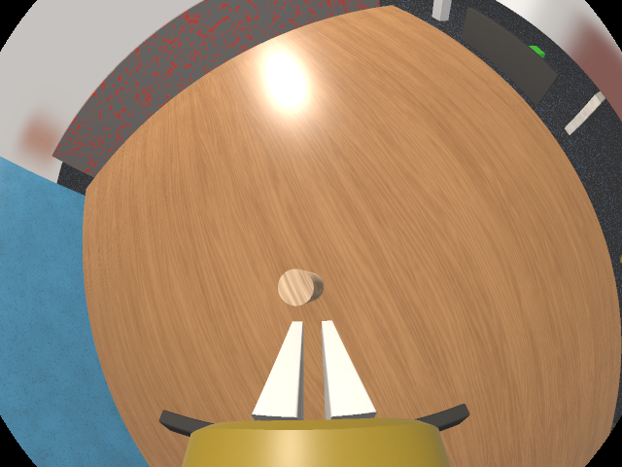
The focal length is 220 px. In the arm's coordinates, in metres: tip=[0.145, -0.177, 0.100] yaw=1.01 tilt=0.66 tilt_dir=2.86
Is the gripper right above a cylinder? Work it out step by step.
Cylinder: at (299, 287)
Spot straight below the gripper: (334, 307)
Error right in the image ≈ -0.019 m
Error up in the image ≈ 0.020 m
Image right, in the arm's axes = (cos(yaw), sin(yaw)) = (cos(1.01), sin(1.01)) = (0.532, 0.847)
Image up, in the arm's axes = (-sin(yaw), cos(yaw)) = (-0.847, 0.532)
Move = error right · image right + error up · image up = -0.019 · (0.532, 0.847) + 0.020 · (-0.847, 0.532) = (-0.027, -0.005) m
Target = tip + move = (0.145, -0.177) + (-0.027, -0.005) = (0.118, -0.182) m
Length of the move = √((-0.027)² + (-0.005)²) = 0.027 m
Lined up (within 0.02 m)? 0.027 ≥ 0.02, so no
